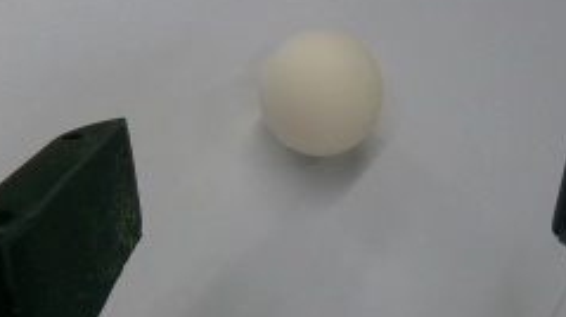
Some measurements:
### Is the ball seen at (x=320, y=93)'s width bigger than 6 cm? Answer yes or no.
no

